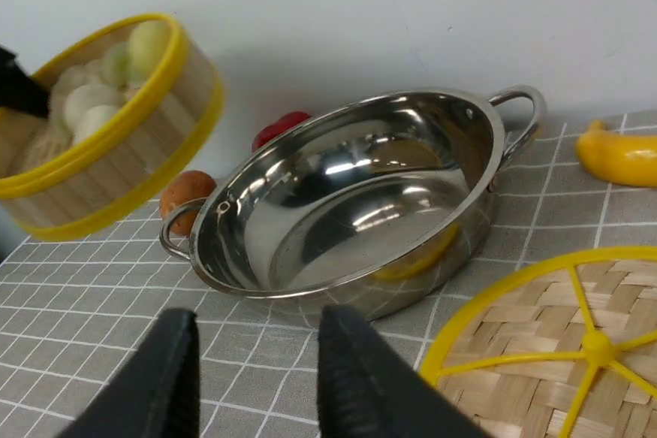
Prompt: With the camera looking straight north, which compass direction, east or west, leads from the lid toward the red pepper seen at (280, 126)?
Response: West

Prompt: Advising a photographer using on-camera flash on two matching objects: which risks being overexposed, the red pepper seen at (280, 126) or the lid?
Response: The lid

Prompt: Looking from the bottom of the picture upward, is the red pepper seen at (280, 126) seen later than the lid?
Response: Yes

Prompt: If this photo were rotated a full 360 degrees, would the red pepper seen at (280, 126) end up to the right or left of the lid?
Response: Left

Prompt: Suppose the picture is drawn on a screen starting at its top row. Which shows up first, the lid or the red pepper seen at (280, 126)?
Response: The red pepper

